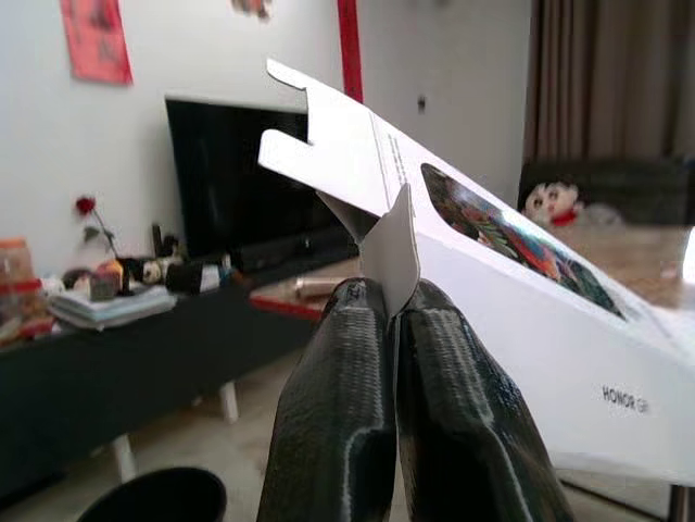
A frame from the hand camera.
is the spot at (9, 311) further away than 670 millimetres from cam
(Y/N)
Y
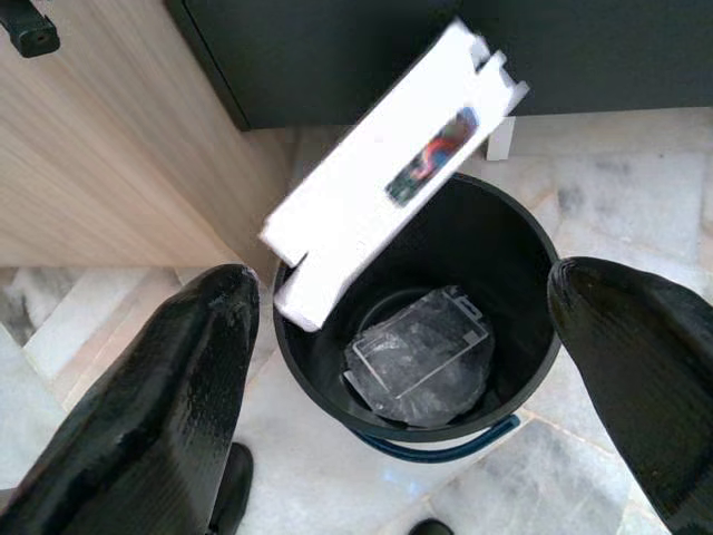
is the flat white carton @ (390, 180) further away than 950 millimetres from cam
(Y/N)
N
